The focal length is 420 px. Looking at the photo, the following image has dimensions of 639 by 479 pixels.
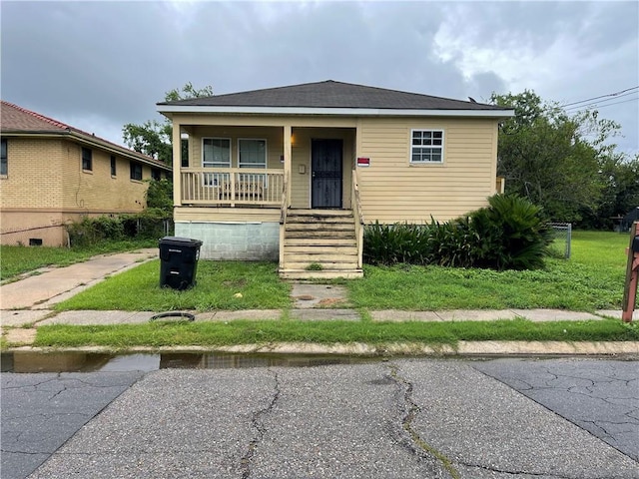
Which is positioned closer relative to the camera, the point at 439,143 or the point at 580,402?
the point at 580,402

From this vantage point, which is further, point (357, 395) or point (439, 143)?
point (439, 143)

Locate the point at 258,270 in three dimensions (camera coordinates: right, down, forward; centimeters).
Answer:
(-148, 76, 1002)

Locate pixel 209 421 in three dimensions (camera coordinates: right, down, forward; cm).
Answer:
(-88, 145, 330)

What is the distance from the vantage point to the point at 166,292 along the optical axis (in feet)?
25.3

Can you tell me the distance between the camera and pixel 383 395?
382cm

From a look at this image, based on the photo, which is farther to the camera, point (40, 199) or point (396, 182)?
point (40, 199)

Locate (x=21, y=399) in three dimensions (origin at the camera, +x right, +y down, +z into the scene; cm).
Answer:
(-268, 144, 374)

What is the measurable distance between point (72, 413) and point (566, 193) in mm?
28785

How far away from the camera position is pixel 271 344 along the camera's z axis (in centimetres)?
523

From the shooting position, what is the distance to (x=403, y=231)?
439 inches

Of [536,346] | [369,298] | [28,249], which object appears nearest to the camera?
[536,346]

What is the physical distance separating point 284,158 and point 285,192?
1.44m

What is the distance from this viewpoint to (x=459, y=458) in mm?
2787

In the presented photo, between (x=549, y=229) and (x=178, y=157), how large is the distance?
1045 centimetres

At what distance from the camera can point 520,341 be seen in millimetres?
5379

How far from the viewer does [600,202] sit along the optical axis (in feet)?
112

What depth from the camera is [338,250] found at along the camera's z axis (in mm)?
10133

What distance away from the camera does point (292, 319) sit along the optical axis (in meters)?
6.15

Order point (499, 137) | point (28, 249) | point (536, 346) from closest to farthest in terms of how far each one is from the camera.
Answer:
point (536, 346) < point (28, 249) < point (499, 137)

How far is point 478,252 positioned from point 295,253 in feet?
15.5

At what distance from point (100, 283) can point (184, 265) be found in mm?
2338

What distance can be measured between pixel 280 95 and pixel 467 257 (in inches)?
297
